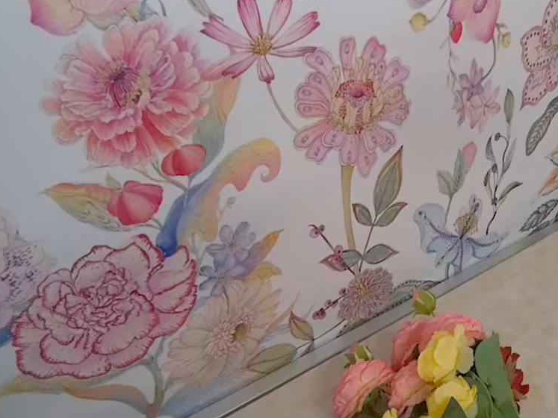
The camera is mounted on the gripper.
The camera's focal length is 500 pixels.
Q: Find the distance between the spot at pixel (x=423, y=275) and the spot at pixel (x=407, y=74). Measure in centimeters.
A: I'd say 29.1 cm.
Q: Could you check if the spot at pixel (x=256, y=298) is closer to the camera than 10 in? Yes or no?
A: No.
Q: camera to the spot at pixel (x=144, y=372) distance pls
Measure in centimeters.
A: 55.5 cm from the camera.
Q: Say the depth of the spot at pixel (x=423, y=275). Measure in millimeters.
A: Roughly 714 mm.
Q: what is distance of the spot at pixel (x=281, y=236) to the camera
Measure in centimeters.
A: I'd say 56.5 cm.
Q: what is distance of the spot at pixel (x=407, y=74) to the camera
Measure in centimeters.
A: Close to 55.7 cm.
